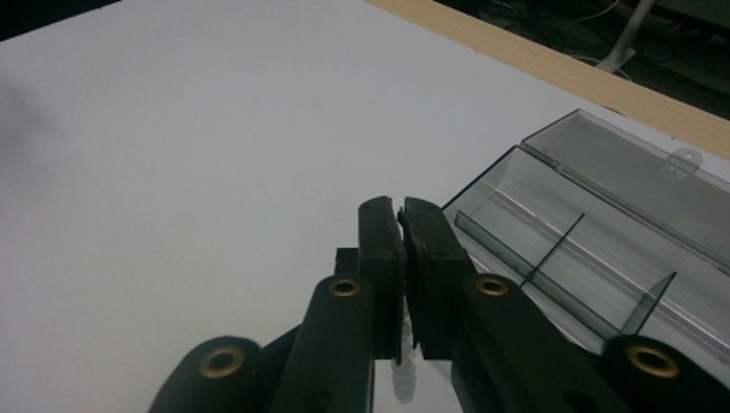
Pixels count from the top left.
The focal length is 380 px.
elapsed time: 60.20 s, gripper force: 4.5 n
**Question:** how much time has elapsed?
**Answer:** 60.20 s

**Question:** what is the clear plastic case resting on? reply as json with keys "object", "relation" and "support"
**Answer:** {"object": "clear plastic case", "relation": "on", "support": "white surface"}

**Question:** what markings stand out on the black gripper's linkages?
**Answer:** they have round brass-coloured rings at the joints.

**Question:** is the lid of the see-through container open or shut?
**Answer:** the lid is open.

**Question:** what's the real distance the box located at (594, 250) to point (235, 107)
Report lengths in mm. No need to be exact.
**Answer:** Measured in 3D, the distance from the box located at (594, 250) to point (235, 107) is 326 mm.

